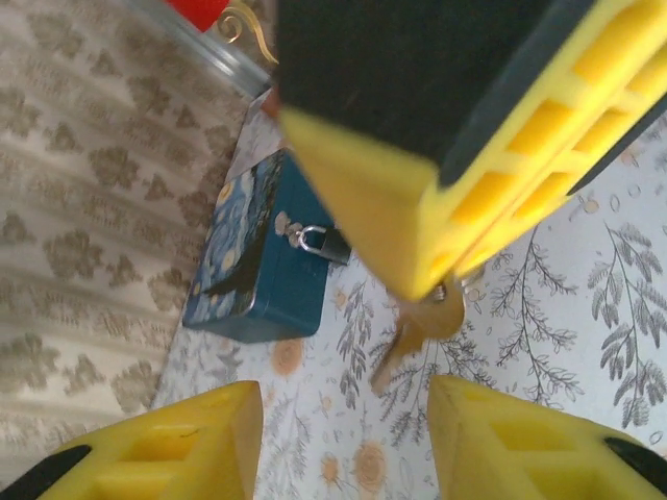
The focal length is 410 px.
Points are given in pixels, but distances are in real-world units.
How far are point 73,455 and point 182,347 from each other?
531 mm

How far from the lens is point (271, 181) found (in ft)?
1.276

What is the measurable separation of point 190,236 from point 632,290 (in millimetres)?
587

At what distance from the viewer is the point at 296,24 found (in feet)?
0.199

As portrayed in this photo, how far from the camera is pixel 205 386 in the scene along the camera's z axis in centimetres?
47.1

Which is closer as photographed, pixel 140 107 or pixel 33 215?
pixel 33 215

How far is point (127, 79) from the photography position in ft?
2.054

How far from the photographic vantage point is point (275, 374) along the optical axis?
39.1 cm

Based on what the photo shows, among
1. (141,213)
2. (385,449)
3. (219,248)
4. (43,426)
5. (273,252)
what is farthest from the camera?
(141,213)

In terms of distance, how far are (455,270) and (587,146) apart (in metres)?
0.028

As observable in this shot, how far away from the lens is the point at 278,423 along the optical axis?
0.361 meters

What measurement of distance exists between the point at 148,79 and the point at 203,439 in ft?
2.362

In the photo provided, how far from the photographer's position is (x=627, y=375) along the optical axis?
199mm

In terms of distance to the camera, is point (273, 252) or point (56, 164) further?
point (56, 164)

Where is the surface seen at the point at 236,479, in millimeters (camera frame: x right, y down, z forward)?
(-19, 42, 74)

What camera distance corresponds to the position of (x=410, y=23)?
0.151ft

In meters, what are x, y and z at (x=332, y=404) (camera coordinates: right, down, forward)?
(-0.003, 0.124, 0.325)
